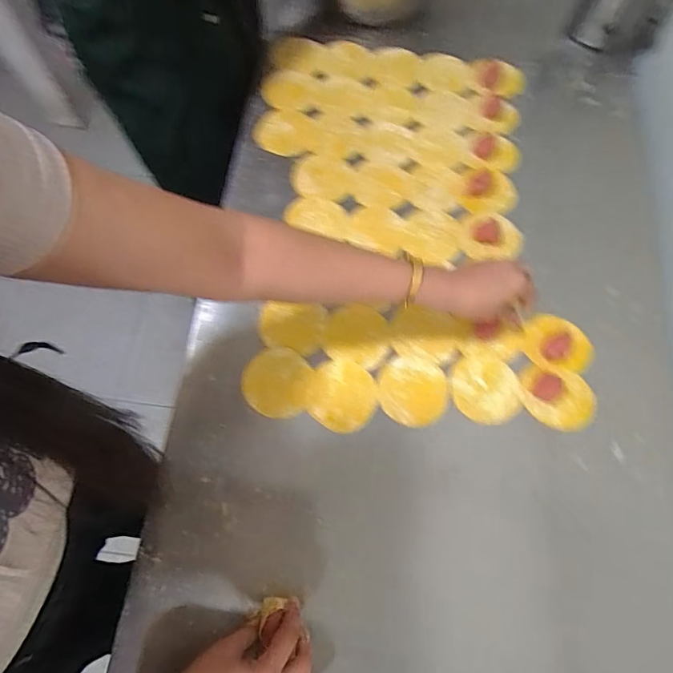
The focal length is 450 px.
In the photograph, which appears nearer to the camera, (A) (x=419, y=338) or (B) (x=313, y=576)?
(B) (x=313, y=576)

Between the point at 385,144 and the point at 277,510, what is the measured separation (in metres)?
0.531

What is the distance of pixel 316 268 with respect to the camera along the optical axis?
386 millimetres

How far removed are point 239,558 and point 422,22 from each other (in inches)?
33.92

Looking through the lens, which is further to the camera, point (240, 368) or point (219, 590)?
point (240, 368)

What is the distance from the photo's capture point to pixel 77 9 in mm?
572

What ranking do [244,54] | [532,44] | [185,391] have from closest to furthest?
[185,391] < [244,54] < [532,44]

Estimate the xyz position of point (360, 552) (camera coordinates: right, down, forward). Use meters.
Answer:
(0.025, 0.226, 0.471)

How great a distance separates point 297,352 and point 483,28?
676mm

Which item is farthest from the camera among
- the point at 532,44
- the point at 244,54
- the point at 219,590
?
the point at 532,44

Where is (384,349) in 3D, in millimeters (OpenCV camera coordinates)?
(60, 16, 555)

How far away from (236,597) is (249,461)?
135 millimetres

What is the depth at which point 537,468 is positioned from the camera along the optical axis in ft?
1.644

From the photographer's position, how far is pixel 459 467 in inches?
19.63

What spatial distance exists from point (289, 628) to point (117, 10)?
75.0 cm

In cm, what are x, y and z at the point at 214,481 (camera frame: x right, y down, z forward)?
(-13.5, 16.1, 49.8)

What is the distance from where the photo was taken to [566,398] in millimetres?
541

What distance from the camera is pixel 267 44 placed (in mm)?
731

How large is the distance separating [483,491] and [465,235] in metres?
0.334

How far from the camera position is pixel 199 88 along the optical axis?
2.321ft

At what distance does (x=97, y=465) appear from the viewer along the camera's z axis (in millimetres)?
706

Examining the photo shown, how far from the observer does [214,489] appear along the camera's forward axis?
495 millimetres

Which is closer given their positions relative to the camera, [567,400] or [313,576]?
[313,576]
